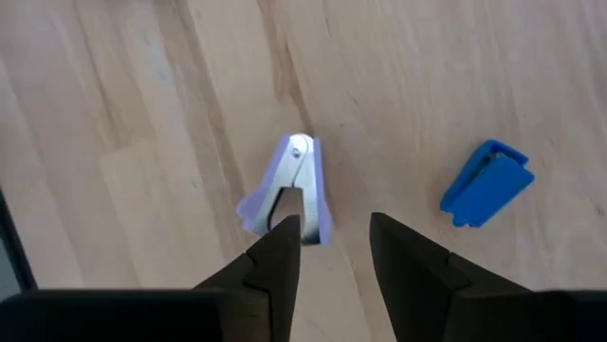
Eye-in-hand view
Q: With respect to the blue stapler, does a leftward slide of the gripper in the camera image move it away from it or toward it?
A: Away from it.
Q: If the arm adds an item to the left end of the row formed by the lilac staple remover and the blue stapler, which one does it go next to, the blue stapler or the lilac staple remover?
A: The lilac staple remover.
